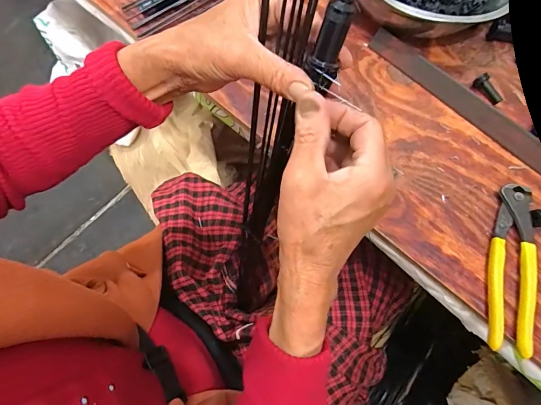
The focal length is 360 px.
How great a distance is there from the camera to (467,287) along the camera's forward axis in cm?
35.6

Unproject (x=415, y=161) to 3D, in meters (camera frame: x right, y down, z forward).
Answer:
(0.163, -0.046, 0.406)

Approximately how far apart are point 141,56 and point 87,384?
232 mm

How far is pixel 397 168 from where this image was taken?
1.327 feet

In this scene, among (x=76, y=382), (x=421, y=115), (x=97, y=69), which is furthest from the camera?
(x=421, y=115)

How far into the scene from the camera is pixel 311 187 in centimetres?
23.0

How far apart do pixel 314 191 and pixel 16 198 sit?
292mm

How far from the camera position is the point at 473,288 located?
356 millimetres

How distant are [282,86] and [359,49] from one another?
25.3 centimetres

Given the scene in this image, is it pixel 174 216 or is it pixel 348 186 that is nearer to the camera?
pixel 348 186

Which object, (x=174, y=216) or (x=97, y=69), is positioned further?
(x=174, y=216)

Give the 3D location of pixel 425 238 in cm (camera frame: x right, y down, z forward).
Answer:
(16.1, 3.7, 37.5)

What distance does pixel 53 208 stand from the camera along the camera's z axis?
125.5 centimetres

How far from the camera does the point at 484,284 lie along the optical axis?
357 mm

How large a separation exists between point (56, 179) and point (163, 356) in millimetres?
200

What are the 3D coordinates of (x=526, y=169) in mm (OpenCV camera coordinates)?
(279, -36, 395)

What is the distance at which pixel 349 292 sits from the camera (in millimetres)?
545

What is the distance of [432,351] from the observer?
1015 millimetres

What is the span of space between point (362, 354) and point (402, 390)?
60.4 centimetres

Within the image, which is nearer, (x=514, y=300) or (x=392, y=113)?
(x=514, y=300)

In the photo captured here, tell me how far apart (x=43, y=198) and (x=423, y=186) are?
1.300 metres

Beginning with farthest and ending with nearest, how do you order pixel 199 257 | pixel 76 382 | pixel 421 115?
pixel 199 257, pixel 421 115, pixel 76 382

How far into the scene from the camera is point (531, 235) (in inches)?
14.41
